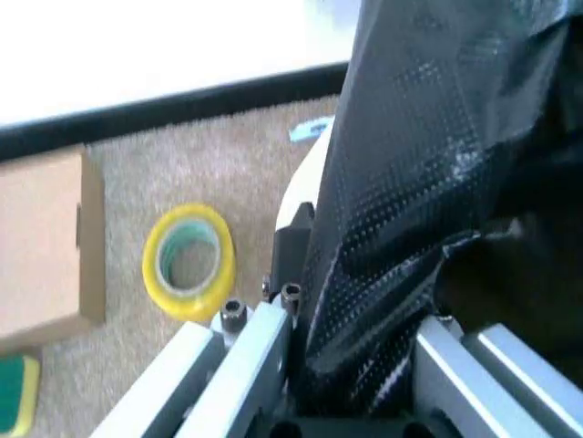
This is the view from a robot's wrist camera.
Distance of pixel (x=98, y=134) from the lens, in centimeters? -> 49.3 cm.
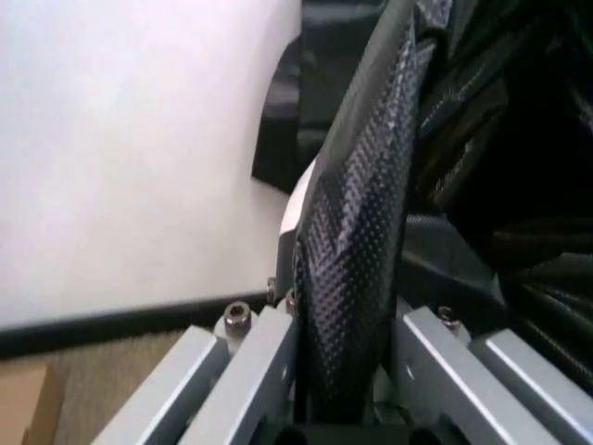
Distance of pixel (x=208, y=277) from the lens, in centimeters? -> 51.6 cm.
